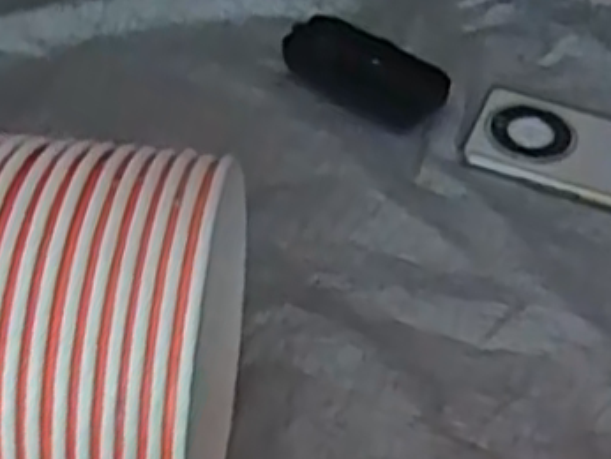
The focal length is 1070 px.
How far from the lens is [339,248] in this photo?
0.588 m

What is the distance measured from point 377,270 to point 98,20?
10.96 inches

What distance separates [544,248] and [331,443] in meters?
0.172

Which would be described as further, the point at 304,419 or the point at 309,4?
the point at 309,4

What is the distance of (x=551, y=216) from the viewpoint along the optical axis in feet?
2.011

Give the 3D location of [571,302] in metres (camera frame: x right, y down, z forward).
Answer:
(0.142, 0.039, 0.564)

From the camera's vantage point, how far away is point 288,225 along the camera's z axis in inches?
23.62

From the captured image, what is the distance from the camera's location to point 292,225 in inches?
23.60

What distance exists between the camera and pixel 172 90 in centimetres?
67.1

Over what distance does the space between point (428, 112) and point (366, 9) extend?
98 millimetres

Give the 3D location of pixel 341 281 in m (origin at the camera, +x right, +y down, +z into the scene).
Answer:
(0.020, 0.028, 0.575)

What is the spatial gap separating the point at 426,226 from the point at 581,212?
0.096 m

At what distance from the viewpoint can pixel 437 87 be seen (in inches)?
26.50

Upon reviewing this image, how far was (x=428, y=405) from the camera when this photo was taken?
52.2cm

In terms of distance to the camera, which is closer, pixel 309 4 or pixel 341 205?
pixel 341 205

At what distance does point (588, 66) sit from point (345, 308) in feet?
0.883

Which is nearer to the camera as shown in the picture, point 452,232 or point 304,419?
point 304,419

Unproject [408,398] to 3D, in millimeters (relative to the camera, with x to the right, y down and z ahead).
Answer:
(51, 83, 524)

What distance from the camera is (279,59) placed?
2.265 ft

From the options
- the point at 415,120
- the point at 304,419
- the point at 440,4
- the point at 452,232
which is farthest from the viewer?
the point at 440,4

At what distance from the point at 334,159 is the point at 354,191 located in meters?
0.033

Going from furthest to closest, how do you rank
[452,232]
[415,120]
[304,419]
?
1. [415,120]
2. [452,232]
3. [304,419]

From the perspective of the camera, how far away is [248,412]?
0.517 metres
